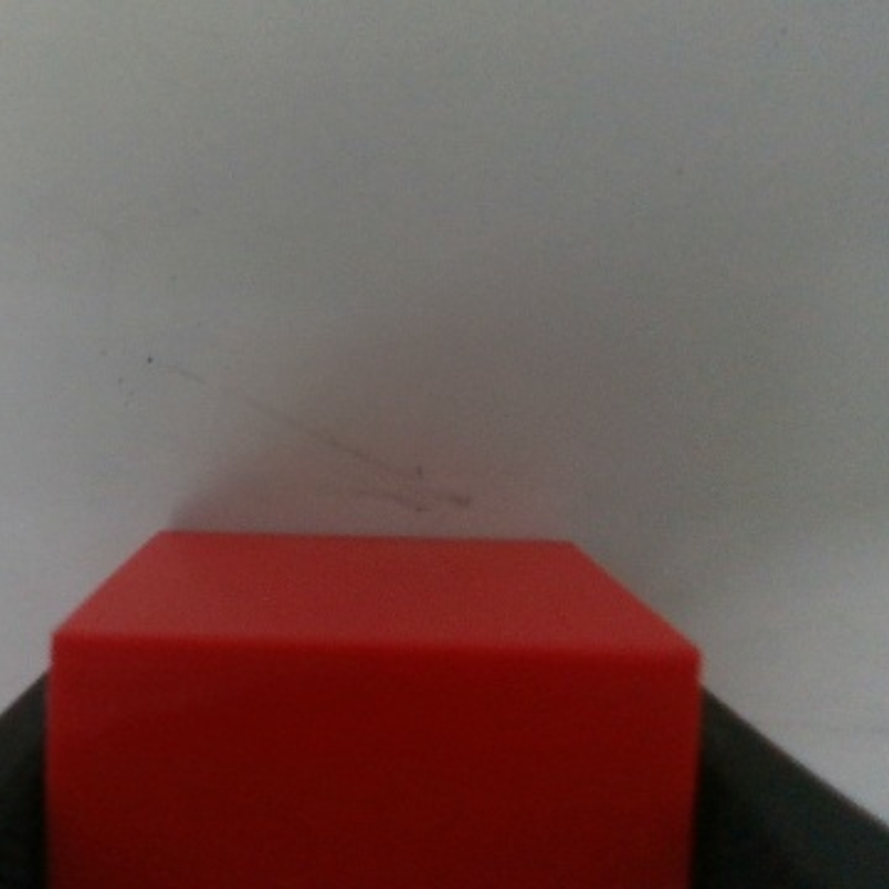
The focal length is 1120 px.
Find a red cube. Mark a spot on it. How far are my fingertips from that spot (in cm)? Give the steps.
Where the fingertips would meet: pixel (359, 740), depth: about 11.9 cm
Red cube: pixel (374, 717), depth: about 9.0 cm
Ahead = object depth - fingertip depth = 9.0 - 11.9 = -2.9 cm
Right of the fingertips: about 0.0 cm
Down from the fingertips: about -1.0 cm
Distance = sqrt(ahead^2 + right^2 + down^2) = sqrt((-2.9)^2 + 0.0^2 + (-1.0)^2) = 3.1 cm
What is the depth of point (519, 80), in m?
0.135
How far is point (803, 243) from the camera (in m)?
0.135
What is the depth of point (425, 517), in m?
0.139
